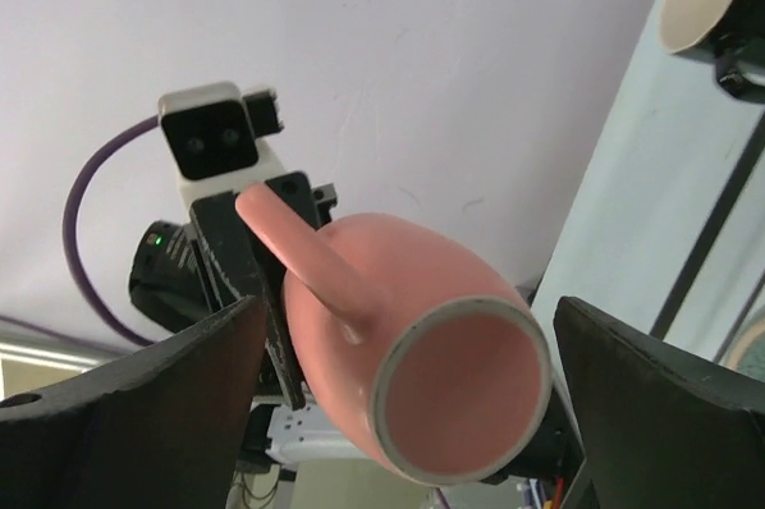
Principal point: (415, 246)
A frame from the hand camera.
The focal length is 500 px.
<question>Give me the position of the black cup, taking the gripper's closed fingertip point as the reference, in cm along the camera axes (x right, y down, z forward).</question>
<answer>(18.3, -15.1, 12.7)</answer>
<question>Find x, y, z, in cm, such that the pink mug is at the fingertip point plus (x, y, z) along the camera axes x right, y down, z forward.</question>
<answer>(0.3, 1.1, -1.8)</answer>
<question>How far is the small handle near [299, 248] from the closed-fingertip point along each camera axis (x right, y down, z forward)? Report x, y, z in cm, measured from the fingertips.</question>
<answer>(-3.2, -1.6, -0.5)</answer>
